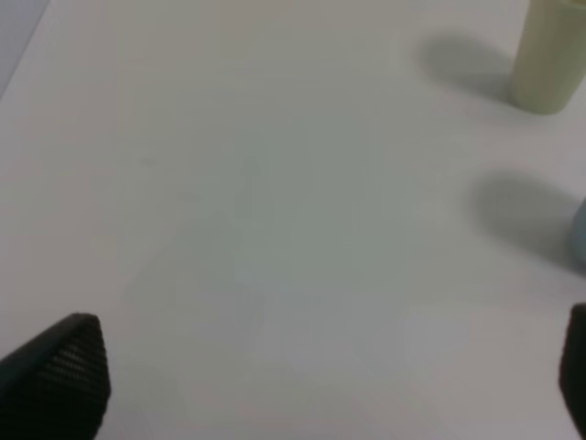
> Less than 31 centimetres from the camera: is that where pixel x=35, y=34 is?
No
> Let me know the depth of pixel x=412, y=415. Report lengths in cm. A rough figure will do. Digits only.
30
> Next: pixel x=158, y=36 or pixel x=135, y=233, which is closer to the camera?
pixel x=135, y=233
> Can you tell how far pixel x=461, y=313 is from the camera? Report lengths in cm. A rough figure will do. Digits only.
34
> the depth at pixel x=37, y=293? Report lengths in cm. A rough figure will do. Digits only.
36
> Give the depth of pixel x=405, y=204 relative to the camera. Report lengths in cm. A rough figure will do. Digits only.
39
